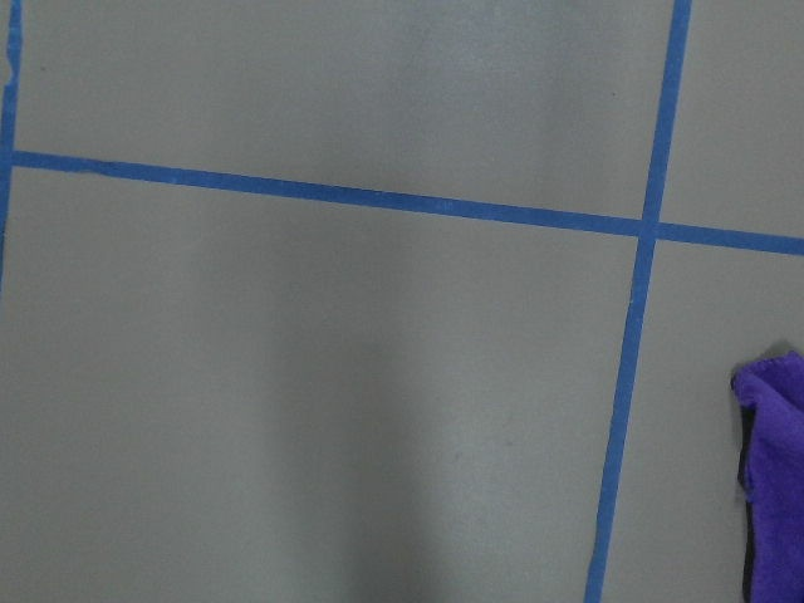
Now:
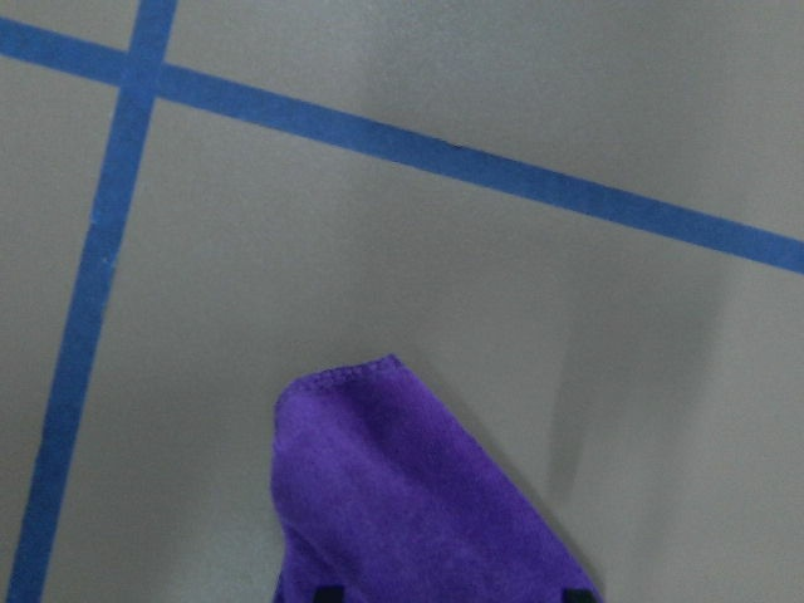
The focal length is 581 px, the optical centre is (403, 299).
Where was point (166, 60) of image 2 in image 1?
[660, 221]
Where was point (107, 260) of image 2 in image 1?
[639, 319]
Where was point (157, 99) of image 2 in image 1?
[657, 240]
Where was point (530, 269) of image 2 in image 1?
out of view
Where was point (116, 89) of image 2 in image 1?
[636, 238]
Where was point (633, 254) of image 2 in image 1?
out of view
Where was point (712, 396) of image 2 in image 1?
out of view
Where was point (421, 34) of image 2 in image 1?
[786, 188]
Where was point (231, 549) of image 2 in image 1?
[711, 459]
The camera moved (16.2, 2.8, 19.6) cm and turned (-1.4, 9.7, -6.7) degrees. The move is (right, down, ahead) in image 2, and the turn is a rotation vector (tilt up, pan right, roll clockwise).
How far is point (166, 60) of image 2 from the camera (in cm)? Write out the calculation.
Match in image 1: (660, 221)
Lens distortion: small
Corrected for the turn = (660, 221) rotated by (1.4, -9.7, 6.7) degrees = (558, 235)
Shift in x = 558 − 166 = 392 px
Pixels from centre = 558 − 403 = 155 px
Depth = (focal length × move right − pixels from centre × move ahead) ÷ shift = (581 × 16.2 − 155 × 19.6) ÷ 392 = (9412.2 − 3038) ÷ 392 = 6374.2 ÷ 392 = 16.3 cm
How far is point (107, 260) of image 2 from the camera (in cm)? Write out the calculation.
Match in image 1: (639, 319)
Lens distortion: small
Corrected for the turn = (639, 319) rotated by (1.4, -9.7, 6.7) degrees = (528, 325)
Shift in x = 528 − 107 = 421 px
Pixels from centre = 528 − 403 = 125 px
Depth = (focal length × move right − pixels from centre × move ahead) ÷ shift = (581 × 16.2 − 125 × 19.6) ÷ 421 = (9412.2 − 2450) ÷ 421 = 6962.2 ÷ 421 = 16.5 cm
